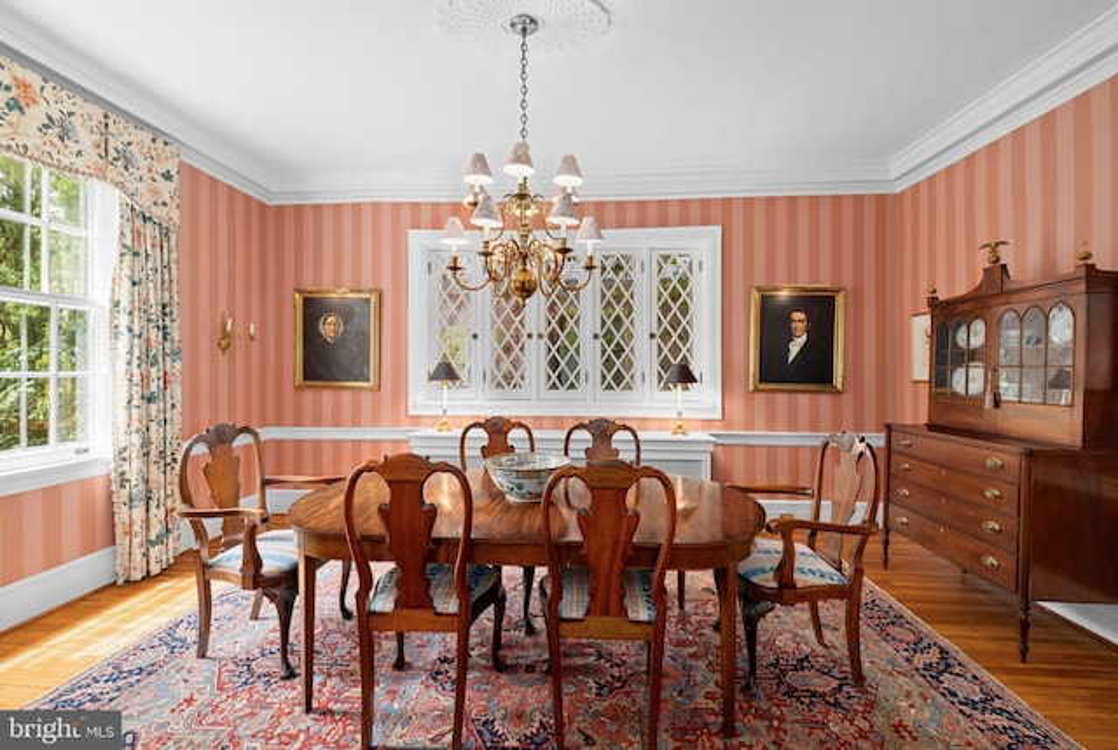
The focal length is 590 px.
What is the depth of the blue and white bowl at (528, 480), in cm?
251.4
